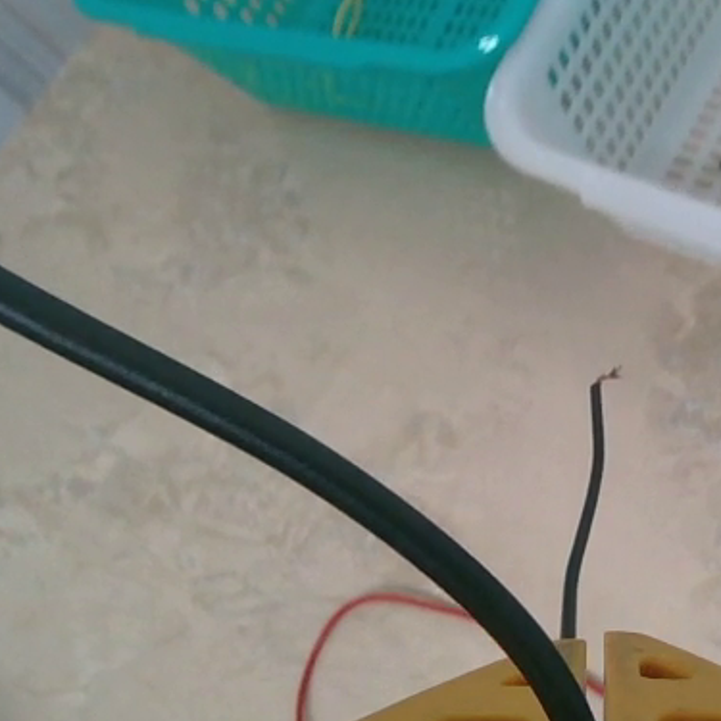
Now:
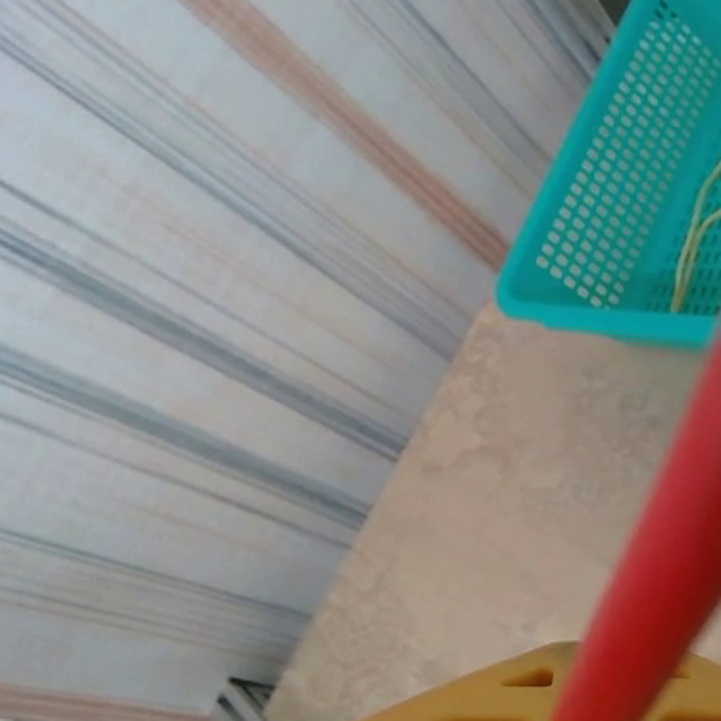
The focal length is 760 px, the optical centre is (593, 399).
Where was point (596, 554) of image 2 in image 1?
[203, 345]
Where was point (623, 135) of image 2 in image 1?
out of view
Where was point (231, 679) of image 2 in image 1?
out of view
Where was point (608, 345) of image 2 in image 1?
[245, 105]
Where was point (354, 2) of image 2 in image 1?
out of view
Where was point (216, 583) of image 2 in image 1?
out of view
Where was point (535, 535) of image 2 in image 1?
[126, 322]
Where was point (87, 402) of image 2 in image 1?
out of view
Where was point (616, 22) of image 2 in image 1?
out of view
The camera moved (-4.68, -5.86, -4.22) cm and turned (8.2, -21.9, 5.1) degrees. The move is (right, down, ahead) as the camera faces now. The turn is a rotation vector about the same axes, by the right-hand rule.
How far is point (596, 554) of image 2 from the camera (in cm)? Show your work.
Same point in image 1: (203, 345)
Lens distortion: small
With the camera's turn undone = (203, 345) rotated by (-8.2, 21.9, -5.1) degrees = (524, 474)
Shift in y = 474 - 554 = -80 px
Pixels from centre = 474 - 399 = 75 px
Depth = (focal length · move down - pixels from centre · move ahead) / shift = (760 · (-5.86) - 75 · (-4.22)) / (-80) = (-4453.6 - (-316.5)) / (-80) = -4137.1 / (-80) = 51.7 cm
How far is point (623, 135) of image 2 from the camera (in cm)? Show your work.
Same point in image 1: out of view, so can't triangulate
Estimated depth ≈ 58.6 cm
